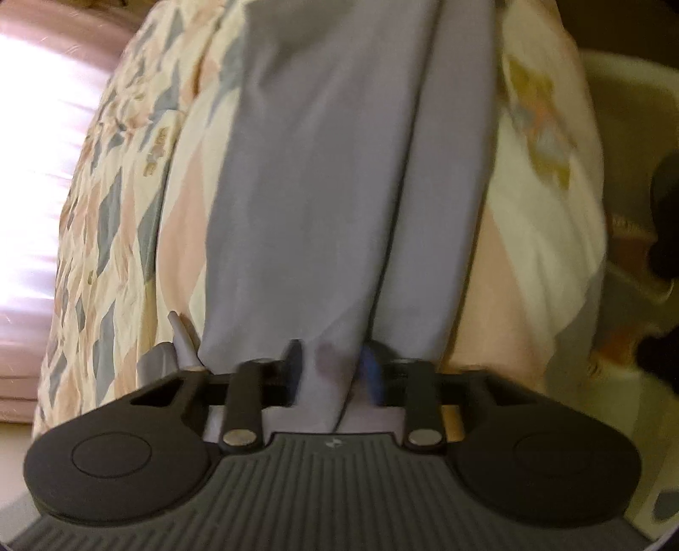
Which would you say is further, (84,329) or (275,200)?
(84,329)

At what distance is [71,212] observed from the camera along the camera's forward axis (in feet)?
2.711

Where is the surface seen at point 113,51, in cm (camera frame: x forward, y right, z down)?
(127.1, -138.9, -136.5)

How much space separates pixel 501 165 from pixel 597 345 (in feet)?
0.283

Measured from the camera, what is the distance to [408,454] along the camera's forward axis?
0.179 feet

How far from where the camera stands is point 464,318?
0.391ft

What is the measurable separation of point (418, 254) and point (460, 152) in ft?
0.154

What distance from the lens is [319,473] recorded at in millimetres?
50

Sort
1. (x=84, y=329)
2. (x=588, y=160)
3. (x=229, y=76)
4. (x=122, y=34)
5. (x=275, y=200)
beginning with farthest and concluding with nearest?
(x=122, y=34) > (x=84, y=329) > (x=229, y=76) > (x=275, y=200) > (x=588, y=160)

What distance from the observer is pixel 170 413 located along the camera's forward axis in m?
0.062

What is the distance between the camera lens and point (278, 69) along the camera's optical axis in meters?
0.175

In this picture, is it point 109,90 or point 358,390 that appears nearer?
point 358,390

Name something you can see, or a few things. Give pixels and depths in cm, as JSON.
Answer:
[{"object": "grey-lavender garment", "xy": [322, 190], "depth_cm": 15.4}]

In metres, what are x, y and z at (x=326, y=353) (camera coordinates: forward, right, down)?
(0.142, -0.003, 0.040)

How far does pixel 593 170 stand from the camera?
0.097 meters

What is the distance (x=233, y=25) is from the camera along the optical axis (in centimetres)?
31.2

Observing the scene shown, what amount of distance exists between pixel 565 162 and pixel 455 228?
0.199ft

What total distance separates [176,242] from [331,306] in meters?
0.192
